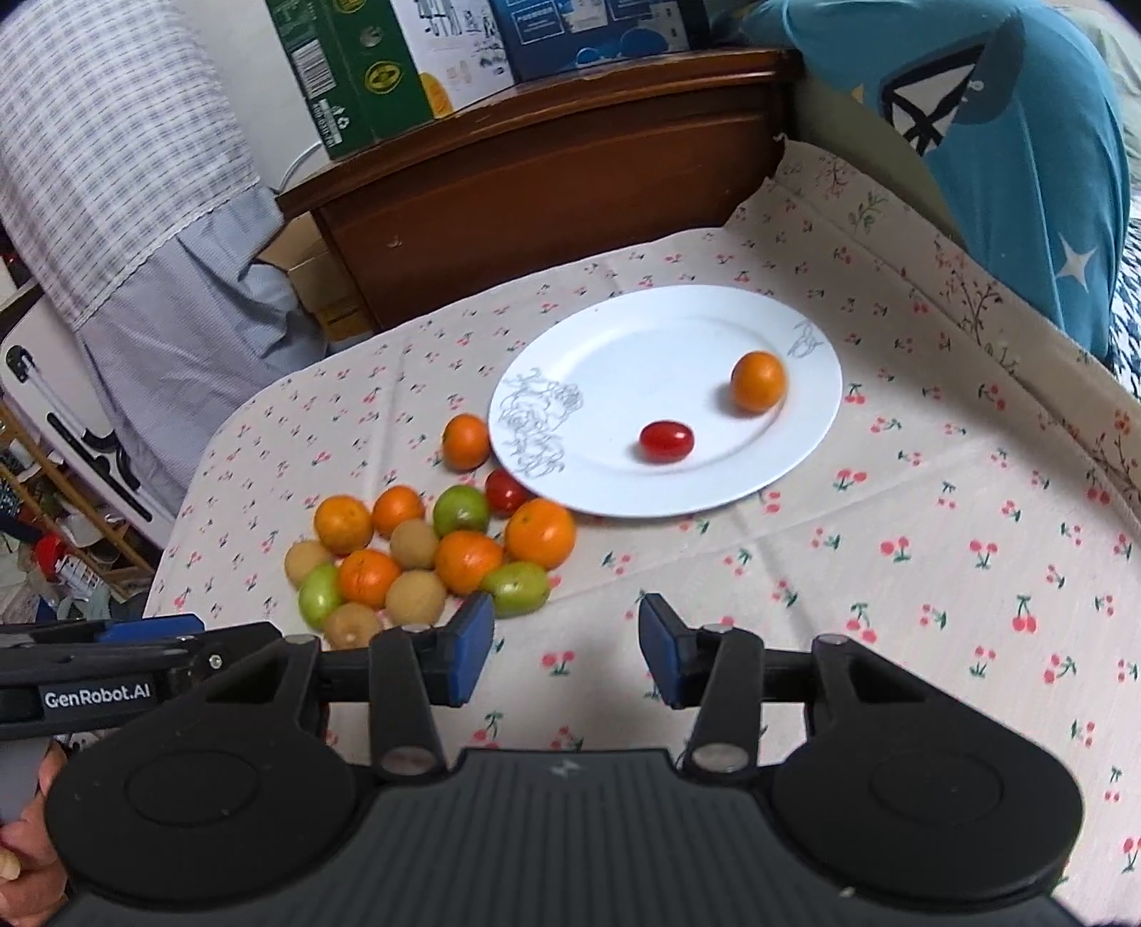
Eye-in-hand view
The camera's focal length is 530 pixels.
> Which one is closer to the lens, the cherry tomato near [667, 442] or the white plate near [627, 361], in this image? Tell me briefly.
The cherry tomato is nearer.
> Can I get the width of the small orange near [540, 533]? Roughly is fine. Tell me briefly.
Looks like 3 cm.
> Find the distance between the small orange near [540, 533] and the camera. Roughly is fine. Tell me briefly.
23 cm from the camera.
